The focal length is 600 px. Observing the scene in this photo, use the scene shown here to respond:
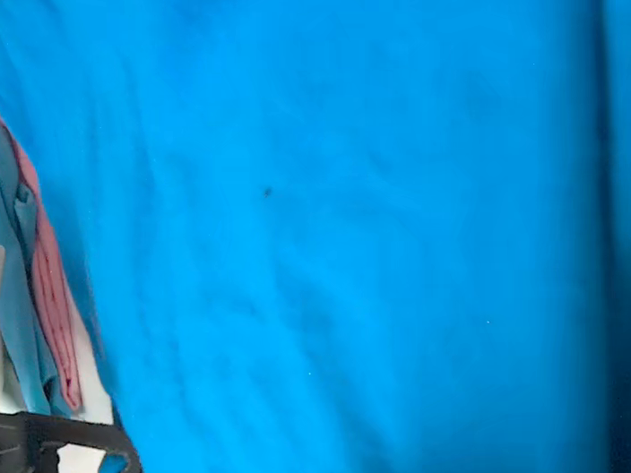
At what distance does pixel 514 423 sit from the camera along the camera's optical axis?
3.06 inches

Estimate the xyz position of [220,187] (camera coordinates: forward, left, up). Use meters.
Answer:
(0.113, 0.017, 0.008)

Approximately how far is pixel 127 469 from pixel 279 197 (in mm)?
184

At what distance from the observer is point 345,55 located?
7.9cm

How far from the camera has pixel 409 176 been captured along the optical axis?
0.245ft

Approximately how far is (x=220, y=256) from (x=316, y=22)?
0.179ft

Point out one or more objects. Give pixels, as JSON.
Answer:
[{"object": "lighter blue t-shirt", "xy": [0, 228]}]

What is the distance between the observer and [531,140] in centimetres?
6.3

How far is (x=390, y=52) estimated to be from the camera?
7.3cm

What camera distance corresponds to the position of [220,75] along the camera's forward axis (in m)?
0.10

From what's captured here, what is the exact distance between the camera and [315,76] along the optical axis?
0.277 ft

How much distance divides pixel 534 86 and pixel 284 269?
0.170 ft

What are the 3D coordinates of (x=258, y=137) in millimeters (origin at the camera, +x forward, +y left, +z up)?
(99, 9, 14)

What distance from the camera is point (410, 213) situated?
0.08 metres
